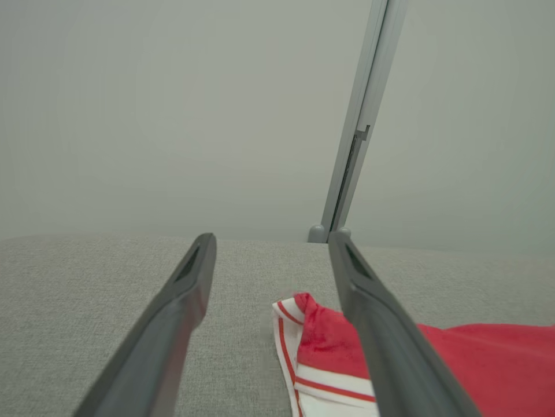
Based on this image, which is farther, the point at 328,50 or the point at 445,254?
the point at 328,50

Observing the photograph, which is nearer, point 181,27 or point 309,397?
point 309,397

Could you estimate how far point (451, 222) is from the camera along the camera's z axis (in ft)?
2.542

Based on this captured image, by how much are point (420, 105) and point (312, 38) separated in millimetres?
279

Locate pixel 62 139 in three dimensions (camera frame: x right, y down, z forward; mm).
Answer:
(-447, -144, 585)

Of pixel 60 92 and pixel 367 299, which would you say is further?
pixel 60 92

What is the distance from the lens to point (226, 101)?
1.943 feet

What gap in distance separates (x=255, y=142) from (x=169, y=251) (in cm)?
36.0

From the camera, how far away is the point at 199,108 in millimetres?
592

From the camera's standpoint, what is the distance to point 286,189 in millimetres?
687

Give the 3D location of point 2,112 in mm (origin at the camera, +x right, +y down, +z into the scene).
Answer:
(-546, -193, 550)

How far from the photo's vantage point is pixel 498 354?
0.233 meters

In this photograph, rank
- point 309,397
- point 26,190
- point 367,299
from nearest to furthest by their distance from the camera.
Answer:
point 367,299 < point 309,397 < point 26,190

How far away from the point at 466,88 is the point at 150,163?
720 millimetres

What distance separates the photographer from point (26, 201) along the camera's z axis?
0.630 m

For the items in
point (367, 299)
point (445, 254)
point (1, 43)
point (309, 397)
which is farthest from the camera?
point (1, 43)

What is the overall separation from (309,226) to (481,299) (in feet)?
1.480

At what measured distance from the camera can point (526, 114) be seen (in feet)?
2.178

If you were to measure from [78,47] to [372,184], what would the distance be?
676 mm

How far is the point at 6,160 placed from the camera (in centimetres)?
58.8

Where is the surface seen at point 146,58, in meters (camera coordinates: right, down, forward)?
(-0.248, -0.285, 0.544)

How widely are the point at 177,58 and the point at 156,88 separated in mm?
73

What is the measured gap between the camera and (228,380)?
0.193 m
